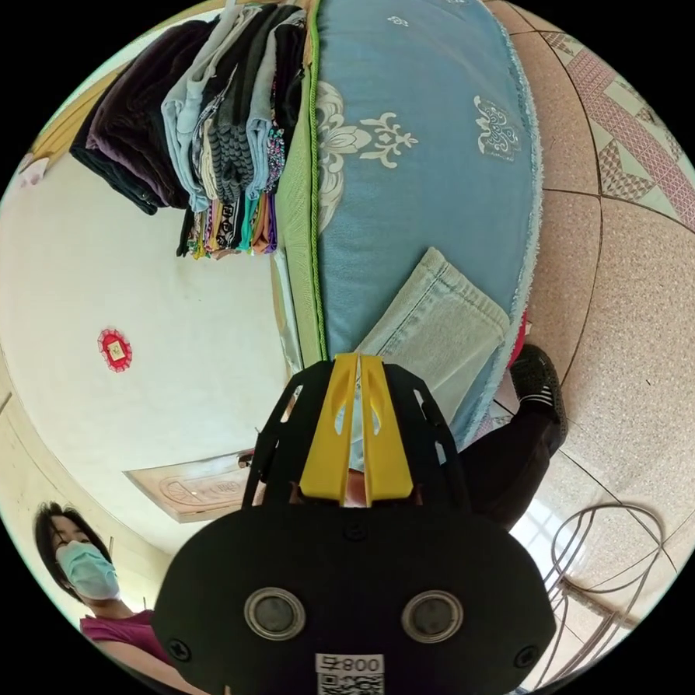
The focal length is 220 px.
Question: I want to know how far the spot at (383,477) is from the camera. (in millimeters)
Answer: Roughly 60 mm

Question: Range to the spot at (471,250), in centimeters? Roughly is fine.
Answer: Roughly 22 cm

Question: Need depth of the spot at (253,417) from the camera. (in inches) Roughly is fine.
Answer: Roughly 57 in

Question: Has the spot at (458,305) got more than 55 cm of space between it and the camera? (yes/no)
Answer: No

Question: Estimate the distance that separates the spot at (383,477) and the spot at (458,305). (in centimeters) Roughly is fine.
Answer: Roughly 22 cm

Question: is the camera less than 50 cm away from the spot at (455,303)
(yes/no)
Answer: Yes

